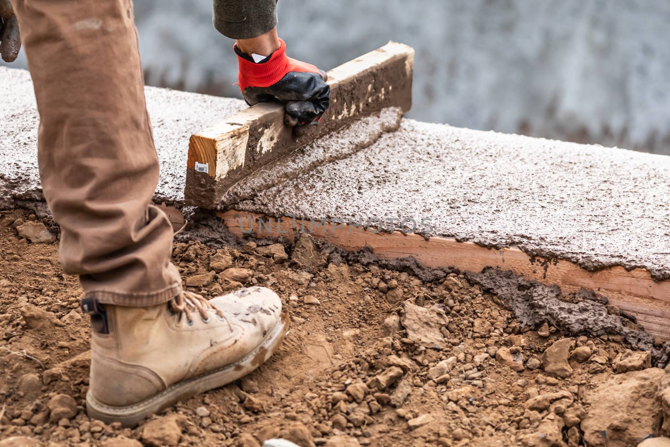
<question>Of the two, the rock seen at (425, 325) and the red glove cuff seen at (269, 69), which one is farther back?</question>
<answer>the red glove cuff</answer>
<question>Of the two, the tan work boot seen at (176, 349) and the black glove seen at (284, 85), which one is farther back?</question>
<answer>the black glove</answer>
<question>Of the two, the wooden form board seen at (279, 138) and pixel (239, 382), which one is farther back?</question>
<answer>the wooden form board seen at (279, 138)</answer>
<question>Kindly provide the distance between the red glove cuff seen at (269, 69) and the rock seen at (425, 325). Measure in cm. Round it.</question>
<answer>52 cm</answer>
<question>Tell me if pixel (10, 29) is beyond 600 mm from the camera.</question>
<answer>yes</answer>
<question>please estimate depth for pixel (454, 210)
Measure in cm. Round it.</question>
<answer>150 cm</answer>
